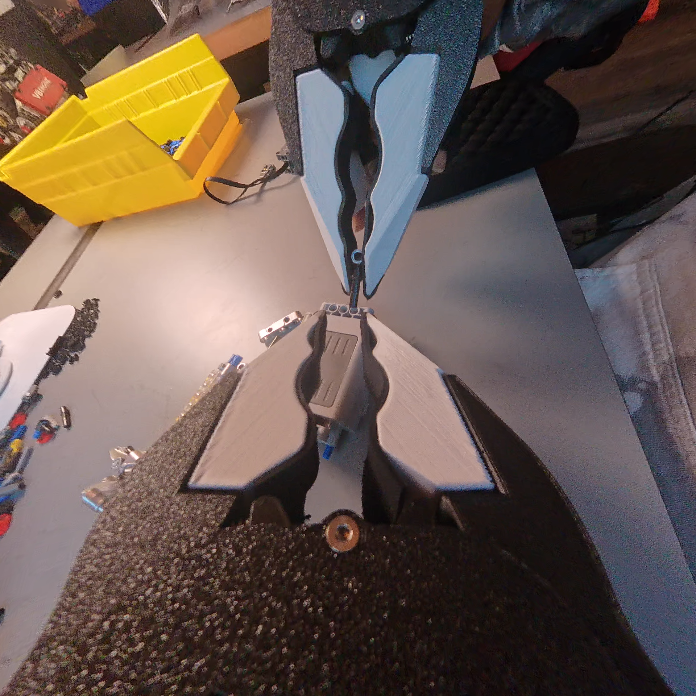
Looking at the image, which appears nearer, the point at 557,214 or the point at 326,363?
the point at 326,363

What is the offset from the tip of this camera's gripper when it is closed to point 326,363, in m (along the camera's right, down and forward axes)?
(-0.013, 0.024, 0.024)

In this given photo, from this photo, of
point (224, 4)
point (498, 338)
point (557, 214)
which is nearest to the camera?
point (498, 338)

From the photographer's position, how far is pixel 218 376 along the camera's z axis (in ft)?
0.61

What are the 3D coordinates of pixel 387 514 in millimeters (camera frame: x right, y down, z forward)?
(21, 90, 157)

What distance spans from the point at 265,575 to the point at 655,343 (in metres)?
0.22

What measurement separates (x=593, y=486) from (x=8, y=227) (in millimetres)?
2537

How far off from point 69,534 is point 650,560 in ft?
1.13

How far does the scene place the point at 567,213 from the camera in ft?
1.05

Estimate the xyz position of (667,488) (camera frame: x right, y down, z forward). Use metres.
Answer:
(0.158, 0.070, 0.144)

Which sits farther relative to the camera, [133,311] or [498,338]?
[133,311]

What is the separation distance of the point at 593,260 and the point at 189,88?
23.41 inches

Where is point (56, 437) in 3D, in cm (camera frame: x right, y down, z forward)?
(-26.4, 8.1, 26.5)

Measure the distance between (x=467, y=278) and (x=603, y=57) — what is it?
112.5 centimetres

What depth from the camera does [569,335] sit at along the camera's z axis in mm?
172

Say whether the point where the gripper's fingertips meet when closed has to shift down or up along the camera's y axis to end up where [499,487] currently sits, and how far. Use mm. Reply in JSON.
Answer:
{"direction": "down", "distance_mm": 45}

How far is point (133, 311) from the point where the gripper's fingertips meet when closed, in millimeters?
292

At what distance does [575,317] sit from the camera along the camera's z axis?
175 mm

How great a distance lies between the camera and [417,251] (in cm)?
23.8

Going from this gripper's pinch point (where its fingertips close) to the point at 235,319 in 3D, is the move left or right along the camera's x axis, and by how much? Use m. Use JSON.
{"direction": "left", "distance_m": 0.103}

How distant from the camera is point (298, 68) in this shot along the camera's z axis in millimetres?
134

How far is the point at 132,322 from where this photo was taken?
31.3cm

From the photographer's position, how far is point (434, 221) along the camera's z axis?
0.815 ft

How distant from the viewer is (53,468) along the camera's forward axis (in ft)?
0.81

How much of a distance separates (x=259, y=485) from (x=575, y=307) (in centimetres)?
20.2

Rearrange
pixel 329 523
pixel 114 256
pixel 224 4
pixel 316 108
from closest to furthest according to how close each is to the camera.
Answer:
pixel 329 523 < pixel 316 108 < pixel 114 256 < pixel 224 4

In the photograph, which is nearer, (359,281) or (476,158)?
(359,281)
